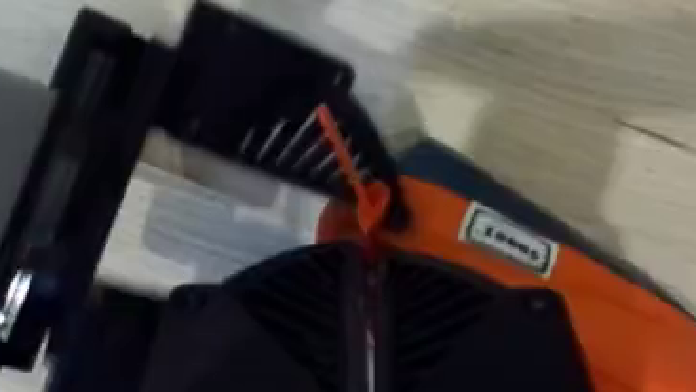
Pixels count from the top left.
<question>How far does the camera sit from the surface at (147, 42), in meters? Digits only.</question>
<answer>0.169</answer>
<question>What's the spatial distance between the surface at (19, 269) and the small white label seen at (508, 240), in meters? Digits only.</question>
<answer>0.145</answer>
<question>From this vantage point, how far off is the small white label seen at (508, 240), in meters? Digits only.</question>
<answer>0.229</answer>
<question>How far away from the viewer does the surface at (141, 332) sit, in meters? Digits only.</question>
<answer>0.180</answer>
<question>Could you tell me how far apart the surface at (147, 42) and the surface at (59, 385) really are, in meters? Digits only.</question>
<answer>0.085</answer>
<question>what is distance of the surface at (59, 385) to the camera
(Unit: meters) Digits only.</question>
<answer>0.168</answer>
